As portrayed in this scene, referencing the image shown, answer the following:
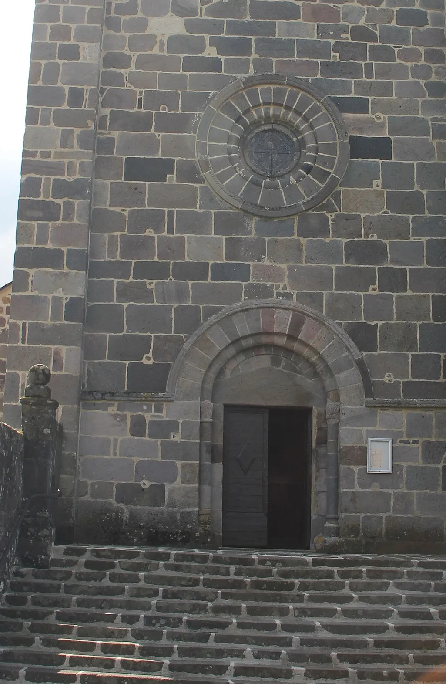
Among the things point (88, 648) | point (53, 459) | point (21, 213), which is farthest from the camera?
point (21, 213)

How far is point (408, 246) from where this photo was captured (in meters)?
12.8

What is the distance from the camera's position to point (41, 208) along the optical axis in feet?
41.5

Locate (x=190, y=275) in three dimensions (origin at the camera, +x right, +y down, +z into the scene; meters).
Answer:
(-0.40, -0.82, 12.63)

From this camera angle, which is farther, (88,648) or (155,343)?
(155,343)

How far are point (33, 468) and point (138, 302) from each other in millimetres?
2848

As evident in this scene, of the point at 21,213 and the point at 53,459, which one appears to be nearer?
the point at 53,459

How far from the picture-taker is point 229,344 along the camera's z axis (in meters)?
12.5

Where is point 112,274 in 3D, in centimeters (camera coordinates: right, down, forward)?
(-136, -83, 1266)

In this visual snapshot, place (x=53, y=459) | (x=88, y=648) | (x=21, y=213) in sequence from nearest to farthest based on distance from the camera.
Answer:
(x=88, y=648)
(x=53, y=459)
(x=21, y=213)

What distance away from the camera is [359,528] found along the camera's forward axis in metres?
12.2

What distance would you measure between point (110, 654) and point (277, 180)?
642 cm

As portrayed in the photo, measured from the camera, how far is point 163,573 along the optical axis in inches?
392

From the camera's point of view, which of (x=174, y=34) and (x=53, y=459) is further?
(x=174, y=34)

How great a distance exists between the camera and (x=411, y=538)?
1221 cm

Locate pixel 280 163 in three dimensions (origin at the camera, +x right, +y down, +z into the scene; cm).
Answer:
(73, -229, 1300)

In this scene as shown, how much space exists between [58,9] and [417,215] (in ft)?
17.8

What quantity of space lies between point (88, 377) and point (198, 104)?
12.3 feet

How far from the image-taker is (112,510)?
12207 millimetres

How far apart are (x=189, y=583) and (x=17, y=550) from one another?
1676 millimetres

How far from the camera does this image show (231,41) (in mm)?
13284

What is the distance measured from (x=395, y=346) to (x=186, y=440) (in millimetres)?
2770

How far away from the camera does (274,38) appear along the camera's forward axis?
13.3 metres
